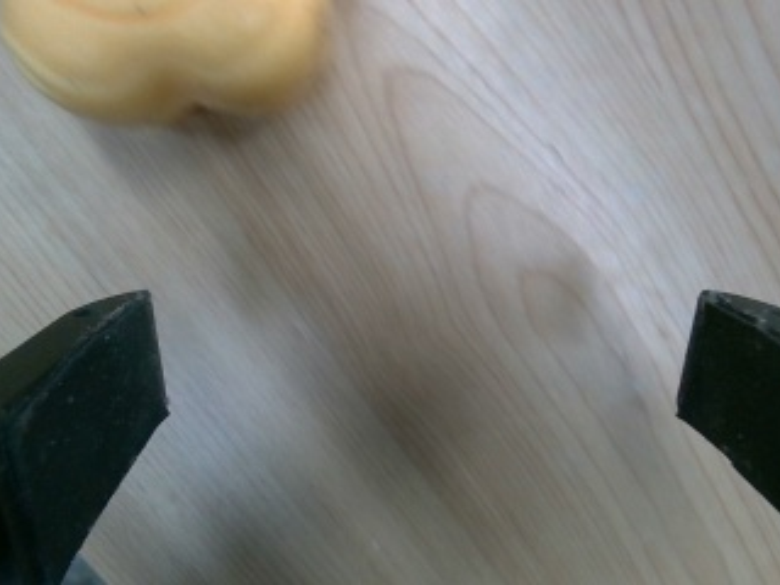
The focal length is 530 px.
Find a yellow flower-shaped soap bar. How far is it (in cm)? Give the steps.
Pixel: (132, 59)
Edge pixels: (18, 60), (318, 60)
Apparent size = 318 - 18 = 300 px
Actual size ≈ 4.5 cm
Distance from the camera = focal length × actual size / apparent size = 530 × 4.5 / 300 = 8.0 cm
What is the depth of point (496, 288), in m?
0.116
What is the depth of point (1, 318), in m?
0.117
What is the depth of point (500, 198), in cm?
11.3
